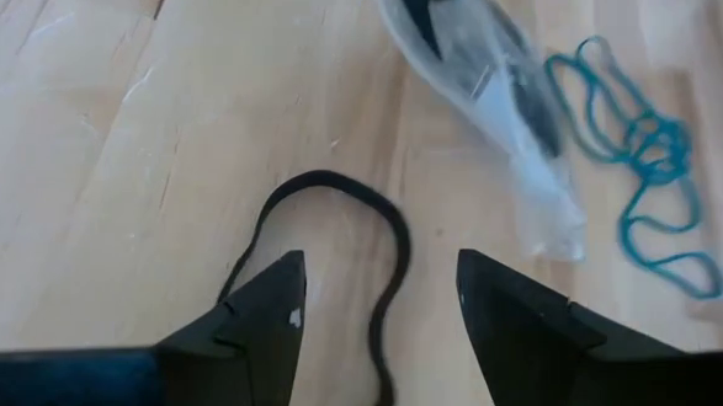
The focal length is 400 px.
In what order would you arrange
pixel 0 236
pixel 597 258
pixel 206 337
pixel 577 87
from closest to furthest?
1. pixel 206 337
2. pixel 0 236
3. pixel 597 258
4. pixel 577 87

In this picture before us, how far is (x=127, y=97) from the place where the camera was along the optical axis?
17.0 centimetres

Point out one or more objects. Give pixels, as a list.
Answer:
- loose black rubber band (402, 247)

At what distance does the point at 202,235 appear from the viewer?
0.529ft

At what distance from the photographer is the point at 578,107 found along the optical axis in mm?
254

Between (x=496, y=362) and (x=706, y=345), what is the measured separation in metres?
0.216

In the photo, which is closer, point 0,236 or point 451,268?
point 0,236

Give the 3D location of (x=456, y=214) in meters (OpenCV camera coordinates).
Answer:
(0.047, 0.006, 0.201)

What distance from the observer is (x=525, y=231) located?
0.691 ft

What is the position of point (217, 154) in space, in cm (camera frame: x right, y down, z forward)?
(-6.4, -2.1, 17.4)

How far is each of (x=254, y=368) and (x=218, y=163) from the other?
0.127 meters

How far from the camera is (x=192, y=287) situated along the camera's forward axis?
15.4 cm

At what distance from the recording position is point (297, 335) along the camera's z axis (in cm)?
9.2

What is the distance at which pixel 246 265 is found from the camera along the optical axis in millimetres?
163

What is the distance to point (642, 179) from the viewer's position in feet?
0.820

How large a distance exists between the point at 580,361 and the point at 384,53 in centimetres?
19.4

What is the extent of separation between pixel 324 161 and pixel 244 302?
12.1 centimetres

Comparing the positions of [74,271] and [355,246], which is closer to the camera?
[74,271]
